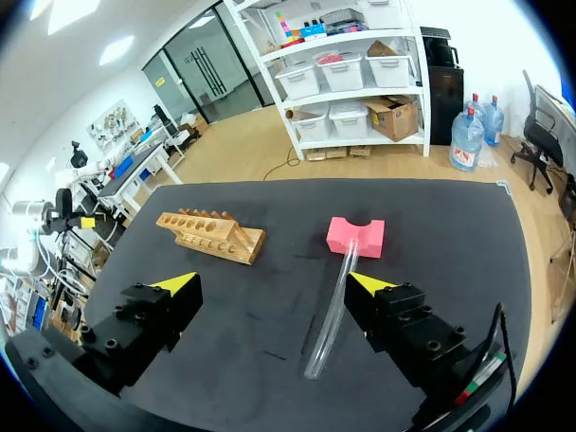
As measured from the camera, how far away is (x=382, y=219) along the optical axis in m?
0.310

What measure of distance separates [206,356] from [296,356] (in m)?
0.153

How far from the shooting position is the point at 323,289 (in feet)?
0.899

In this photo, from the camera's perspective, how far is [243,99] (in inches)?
131.18

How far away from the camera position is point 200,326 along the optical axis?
291 millimetres

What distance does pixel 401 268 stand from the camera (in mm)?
248

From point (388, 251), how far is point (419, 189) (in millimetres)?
144

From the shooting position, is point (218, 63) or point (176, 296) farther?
point (218, 63)

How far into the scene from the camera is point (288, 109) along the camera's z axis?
142.6 centimetres

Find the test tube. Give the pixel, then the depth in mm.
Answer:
(333, 311), 245 mm

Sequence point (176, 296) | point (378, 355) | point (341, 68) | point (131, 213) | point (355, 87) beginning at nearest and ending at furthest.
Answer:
point (176, 296) < point (378, 355) < point (341, 68) < point (355, 87) < point (131, 213)

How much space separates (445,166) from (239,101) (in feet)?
11.900

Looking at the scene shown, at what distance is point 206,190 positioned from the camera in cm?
56.2

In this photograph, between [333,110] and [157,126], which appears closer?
[333,110]

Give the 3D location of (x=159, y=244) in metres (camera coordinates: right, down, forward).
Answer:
(-0.361, 0.087, 0.480)

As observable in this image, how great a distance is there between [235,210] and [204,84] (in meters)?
4.151

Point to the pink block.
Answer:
(355,236)

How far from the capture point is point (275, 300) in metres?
0.286

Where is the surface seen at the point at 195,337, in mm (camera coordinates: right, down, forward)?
(-158, 217, 277)
